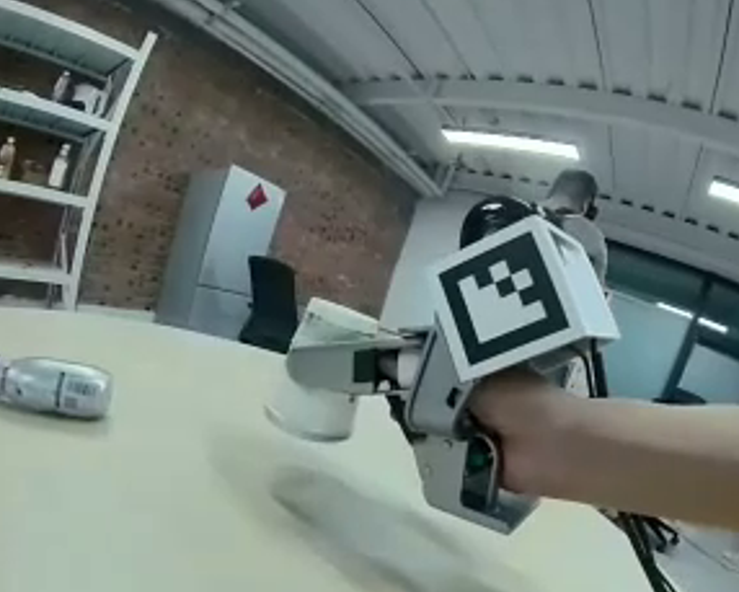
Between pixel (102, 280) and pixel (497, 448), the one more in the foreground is pixel (497, 448).
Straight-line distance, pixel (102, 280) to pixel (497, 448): 3.27 m.
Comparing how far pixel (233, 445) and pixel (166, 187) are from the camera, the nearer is pixel (233, 445).
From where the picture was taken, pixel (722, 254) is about 3.36 m away.
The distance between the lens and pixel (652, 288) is 3.99 m.
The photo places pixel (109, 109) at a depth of 2.44 m.
